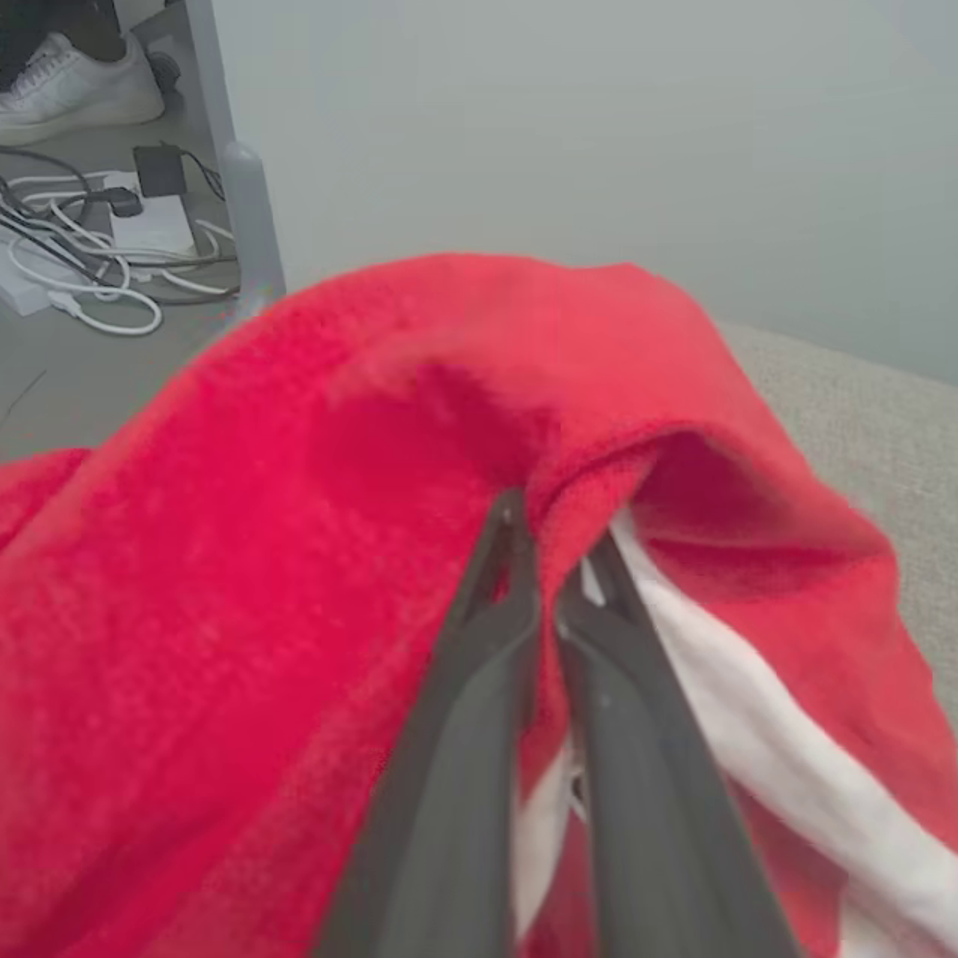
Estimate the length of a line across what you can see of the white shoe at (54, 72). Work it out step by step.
Actual size ≈ 14.7 cm
Endpoints: (48, 37), (66, 131)
Size in pixels = √((66 - 48)² + (131 - 37)²) = 96 px
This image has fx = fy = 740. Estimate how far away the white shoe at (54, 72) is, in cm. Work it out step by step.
Distance from the camera = focal length × actual size / size in pixels = 740 × 14.7 / 96 = 113.3 cm
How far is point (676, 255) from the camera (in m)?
0.602
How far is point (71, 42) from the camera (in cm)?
114.1
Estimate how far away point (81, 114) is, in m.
1.178
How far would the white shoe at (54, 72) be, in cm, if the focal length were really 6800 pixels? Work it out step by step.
Distance from the camera = focal length × actual size / size in pixels = 6800 × 14.7 / 96 = 1041.2 cm
